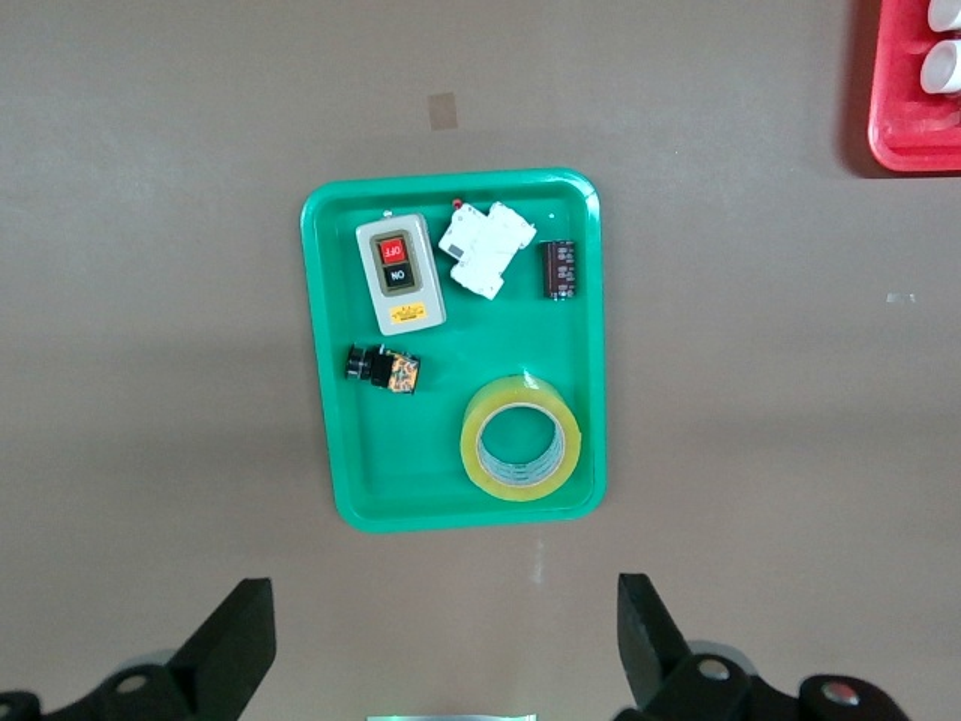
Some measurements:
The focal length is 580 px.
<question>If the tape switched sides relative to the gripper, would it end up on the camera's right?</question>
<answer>no</answer>
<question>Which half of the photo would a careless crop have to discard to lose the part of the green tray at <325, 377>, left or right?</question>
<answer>left</answer>
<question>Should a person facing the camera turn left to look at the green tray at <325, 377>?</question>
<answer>no</answer>
